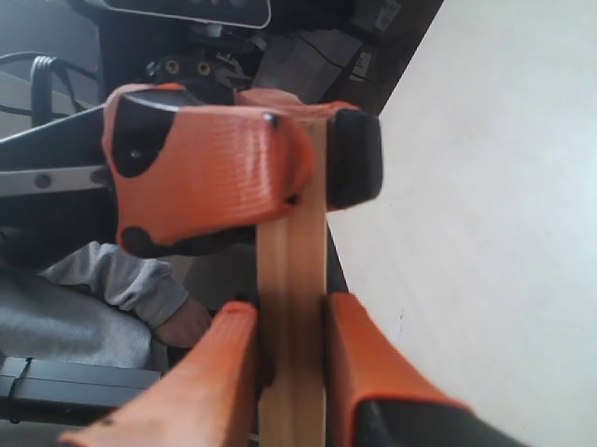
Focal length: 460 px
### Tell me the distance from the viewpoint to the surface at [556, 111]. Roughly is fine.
The camera is separated from the surface at [556, 111] by 41 centimeters.

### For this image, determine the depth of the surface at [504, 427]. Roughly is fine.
The distance between the camera and the surface at [504, 427] comes out to 35 centimeters.

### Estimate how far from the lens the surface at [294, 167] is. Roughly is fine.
The range from the camera to the surface at [294, 167] is 10 centimeters.

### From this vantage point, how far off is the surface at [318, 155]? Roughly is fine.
The scene depth at the surface at [318, 155] is 11 centimeters.

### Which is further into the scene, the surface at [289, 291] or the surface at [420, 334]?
Of the surface at [289, 291] and the surface at [420, 334], the one with the larger depth is the surface at [420, 334].

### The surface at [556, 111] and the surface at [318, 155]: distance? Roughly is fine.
The surface at [556, 111] and the surface at [318, 155] are 38 centimeters apart.

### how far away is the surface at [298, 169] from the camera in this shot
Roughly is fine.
From the viewpoint of this photo, the surface at [298, 169] is 10 centimeters away.

